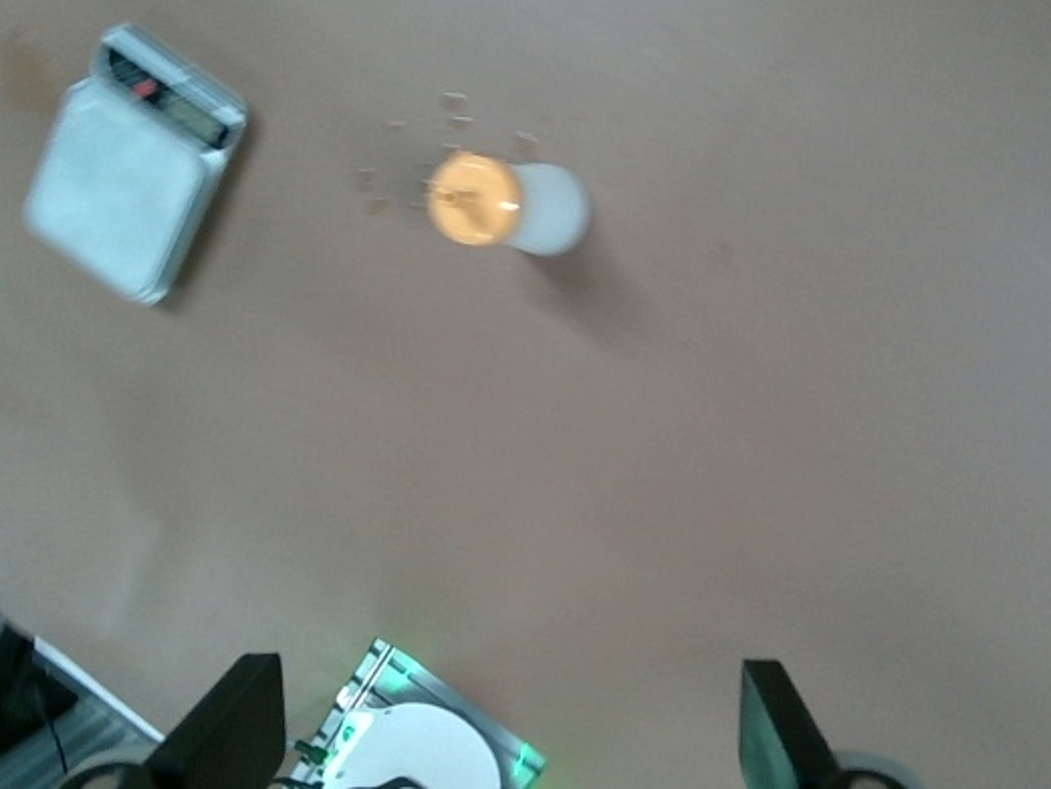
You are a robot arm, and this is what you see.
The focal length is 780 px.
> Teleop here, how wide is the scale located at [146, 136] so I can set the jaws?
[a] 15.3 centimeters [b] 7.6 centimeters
a
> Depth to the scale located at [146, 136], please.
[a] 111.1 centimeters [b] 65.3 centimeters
b
